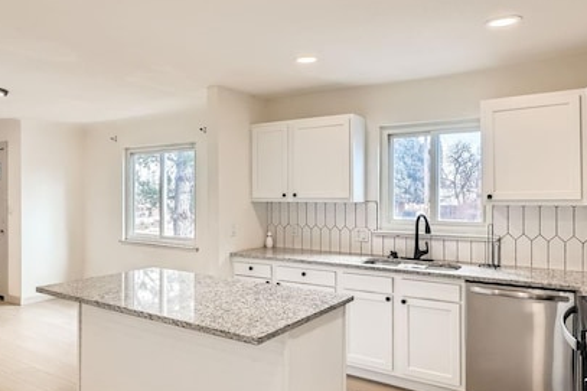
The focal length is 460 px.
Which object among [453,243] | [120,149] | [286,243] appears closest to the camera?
[453,243]

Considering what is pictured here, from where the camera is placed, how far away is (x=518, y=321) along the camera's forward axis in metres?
3.08

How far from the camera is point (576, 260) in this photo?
3486mm

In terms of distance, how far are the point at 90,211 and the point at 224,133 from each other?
3.35 meters

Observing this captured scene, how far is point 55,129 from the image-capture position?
239 inches

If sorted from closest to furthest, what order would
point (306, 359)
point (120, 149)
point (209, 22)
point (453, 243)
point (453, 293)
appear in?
point (306, 359) < point (209, 22) < point (453, 293) < point (453, 243) < point (120, 149)

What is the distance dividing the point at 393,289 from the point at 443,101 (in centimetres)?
161

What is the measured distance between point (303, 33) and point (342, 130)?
1302 millimetres

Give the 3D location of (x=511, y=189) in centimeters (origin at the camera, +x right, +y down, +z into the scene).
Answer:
(151, -4, 341)

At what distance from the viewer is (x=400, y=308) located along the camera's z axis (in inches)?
137

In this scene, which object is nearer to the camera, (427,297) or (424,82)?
(427,297)

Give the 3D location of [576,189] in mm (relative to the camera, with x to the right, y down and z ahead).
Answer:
(1812, -38, 3193)

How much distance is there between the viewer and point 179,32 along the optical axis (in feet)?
8.92

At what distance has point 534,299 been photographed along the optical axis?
3.04 meters

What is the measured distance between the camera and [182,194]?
5.66m

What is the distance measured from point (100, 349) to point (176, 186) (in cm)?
331

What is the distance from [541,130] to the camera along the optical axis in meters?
3.30

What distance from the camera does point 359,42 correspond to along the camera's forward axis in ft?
9.93

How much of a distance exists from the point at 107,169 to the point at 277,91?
10.3 ft

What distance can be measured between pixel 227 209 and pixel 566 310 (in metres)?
2.59

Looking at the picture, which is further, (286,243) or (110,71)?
(286,243)

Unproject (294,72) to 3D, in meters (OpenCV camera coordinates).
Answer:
(0.00, -0.99, 3.73)
